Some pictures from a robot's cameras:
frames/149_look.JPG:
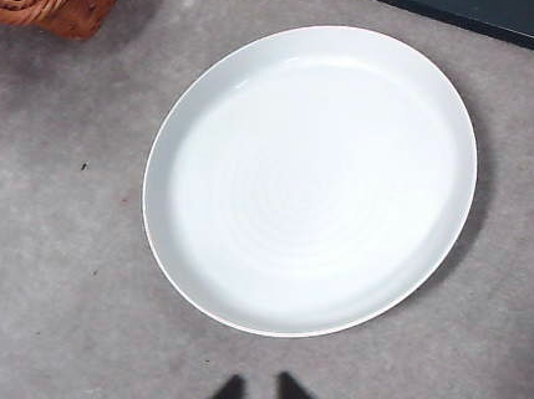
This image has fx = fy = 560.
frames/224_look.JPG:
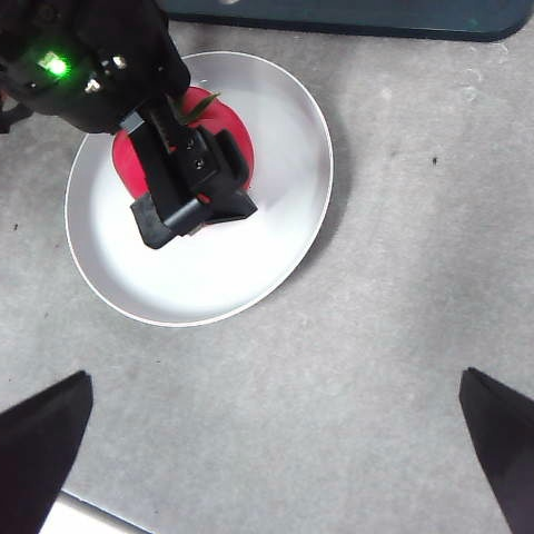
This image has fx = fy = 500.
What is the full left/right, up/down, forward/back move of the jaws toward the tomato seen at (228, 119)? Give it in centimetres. left 2.6, then up 4.8, then forward 17.3
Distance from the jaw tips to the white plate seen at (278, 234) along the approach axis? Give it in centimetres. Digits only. 19.3
